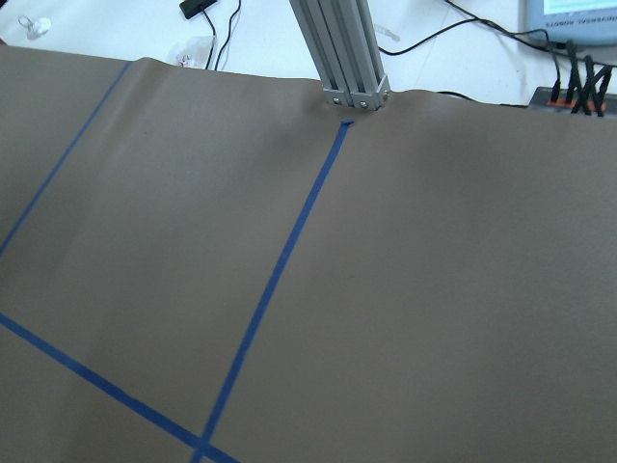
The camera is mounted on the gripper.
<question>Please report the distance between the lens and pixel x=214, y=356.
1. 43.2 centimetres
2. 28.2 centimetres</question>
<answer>1. 43.2 centimetres</answer>
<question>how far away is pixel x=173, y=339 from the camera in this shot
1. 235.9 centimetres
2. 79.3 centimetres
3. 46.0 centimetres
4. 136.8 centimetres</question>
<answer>3. 46.0 centimetres</answer>
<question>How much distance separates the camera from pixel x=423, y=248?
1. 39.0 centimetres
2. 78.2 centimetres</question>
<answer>1. 39.0 centimetres</answer>
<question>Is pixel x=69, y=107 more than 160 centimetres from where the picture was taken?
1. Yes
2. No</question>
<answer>2. No</answer>
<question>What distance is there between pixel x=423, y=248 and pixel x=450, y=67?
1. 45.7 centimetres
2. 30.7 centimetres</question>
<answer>2. 30.7 centimetres</answer>
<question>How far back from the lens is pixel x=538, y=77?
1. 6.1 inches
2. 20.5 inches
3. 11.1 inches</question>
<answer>2. 20.5 inches</answer>
